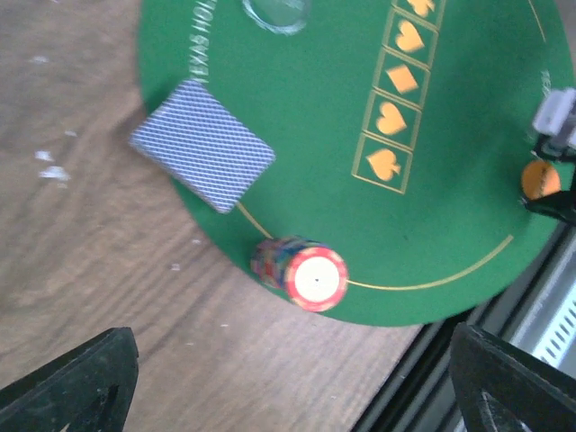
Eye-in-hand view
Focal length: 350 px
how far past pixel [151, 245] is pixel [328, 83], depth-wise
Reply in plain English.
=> Pixel [328, 83] is farther from the camera than pixel [151, 245] by 4.9 cm.
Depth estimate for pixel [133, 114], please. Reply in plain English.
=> The camera is separated from pixel [133, 114] by 28.1 cm.
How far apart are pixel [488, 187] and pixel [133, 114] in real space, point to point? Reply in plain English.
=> The actual distance between pixel [488, 187] and pixel [133, 114] is close to 35.4 cm.
